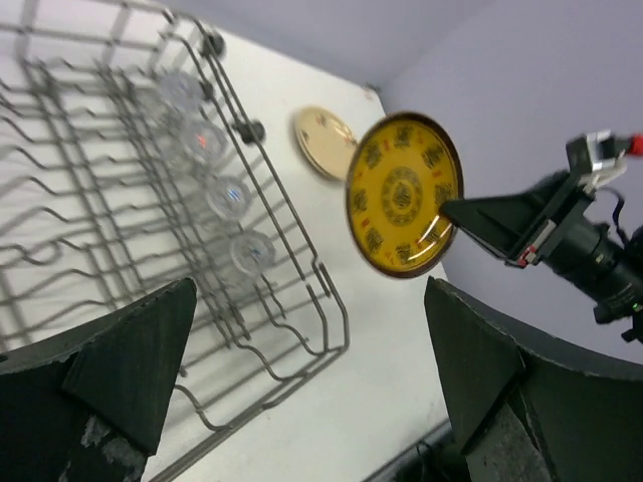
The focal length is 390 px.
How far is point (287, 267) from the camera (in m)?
0.536
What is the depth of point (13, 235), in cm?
33.3
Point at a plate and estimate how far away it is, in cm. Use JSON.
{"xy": [405, 171], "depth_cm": 38.1}
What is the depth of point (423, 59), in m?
0.917
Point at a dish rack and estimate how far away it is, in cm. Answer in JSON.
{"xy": [98, 228], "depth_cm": 38.3}
